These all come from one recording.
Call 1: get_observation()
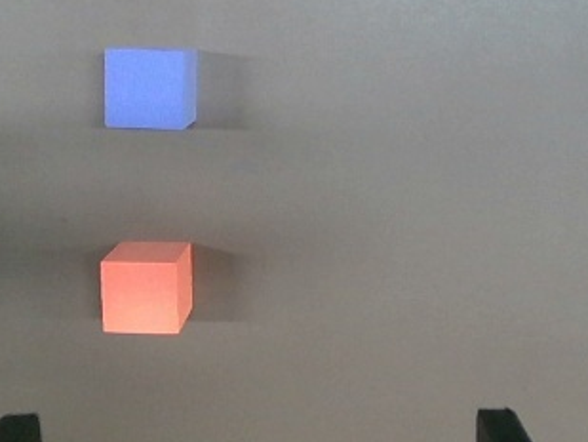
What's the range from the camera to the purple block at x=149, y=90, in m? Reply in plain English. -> The range from the camera to the purple block at x=149, y=90 is 0.557 meters.
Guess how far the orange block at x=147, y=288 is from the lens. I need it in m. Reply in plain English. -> The depth at the orange block at x=147, y=288 is 0.596 meters.
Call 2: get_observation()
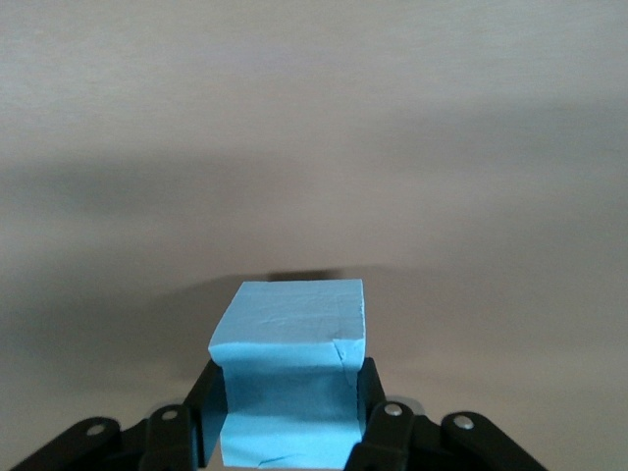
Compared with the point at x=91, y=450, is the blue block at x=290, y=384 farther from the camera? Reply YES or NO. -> YES.
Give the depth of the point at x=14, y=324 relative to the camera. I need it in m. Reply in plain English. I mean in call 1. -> The range from the camera to the point at x=14, y=324 is 0.681 meters.
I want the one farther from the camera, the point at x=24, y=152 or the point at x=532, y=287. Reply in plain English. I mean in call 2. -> When the point at x=24, y=152 and the point at x=532, y=287 are compared by camera distance, the farther is the point at x=532, y=287.
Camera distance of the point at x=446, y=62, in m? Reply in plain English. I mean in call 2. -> The depth of the point at x=446, y=62 is 0.183 meters.
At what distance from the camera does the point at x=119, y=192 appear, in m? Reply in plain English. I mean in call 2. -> The point at x=119, y=192 has a depth from the camera of 0.200 meters.
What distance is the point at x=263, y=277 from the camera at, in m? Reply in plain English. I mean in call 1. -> The range from the camera to the point at x=263, y=277 is 0.654 meters.
